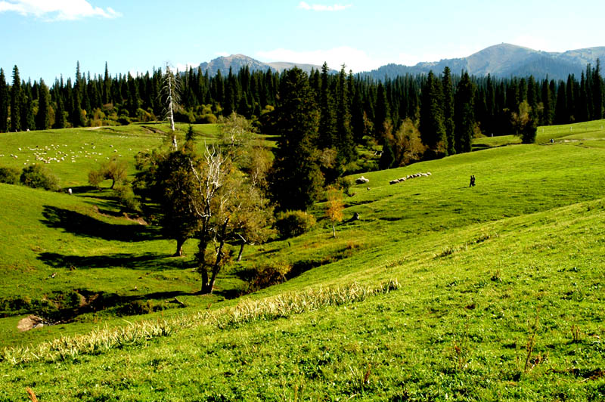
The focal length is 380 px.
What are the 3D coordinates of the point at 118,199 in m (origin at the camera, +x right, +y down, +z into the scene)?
(-36.44, -0.22, 74.38)

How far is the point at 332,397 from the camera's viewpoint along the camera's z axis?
390 inches

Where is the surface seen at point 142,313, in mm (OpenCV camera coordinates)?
(-13816, 9701, 32469)

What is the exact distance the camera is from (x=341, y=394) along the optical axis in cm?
1012

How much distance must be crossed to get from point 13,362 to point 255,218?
81.4ft

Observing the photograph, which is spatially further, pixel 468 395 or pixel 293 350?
pixel 293 350

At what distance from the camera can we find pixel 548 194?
45906 mm

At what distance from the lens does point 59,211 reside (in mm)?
57031

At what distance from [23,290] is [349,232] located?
34982 millimetres

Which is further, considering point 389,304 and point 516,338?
point 389,304

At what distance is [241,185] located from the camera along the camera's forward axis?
1758 inches

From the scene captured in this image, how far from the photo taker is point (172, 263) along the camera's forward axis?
1841 inches

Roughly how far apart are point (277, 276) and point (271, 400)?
28429 millimetres

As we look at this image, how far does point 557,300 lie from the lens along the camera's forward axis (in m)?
13.9

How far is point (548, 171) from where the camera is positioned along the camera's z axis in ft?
196

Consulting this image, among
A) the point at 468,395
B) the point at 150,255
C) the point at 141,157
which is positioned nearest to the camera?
the point at 468,395

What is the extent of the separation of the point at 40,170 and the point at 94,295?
4918cm

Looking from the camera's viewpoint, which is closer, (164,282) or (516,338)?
(516,338)

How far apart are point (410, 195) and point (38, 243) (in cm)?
5172

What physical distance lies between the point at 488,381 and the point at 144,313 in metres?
29.9

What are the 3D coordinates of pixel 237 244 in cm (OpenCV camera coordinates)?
(-940, 632, 5462)

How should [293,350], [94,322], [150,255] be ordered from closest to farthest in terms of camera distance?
1. [293,350]
2. [94,322]
3. [150,255]

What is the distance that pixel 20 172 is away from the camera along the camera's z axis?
7362cm
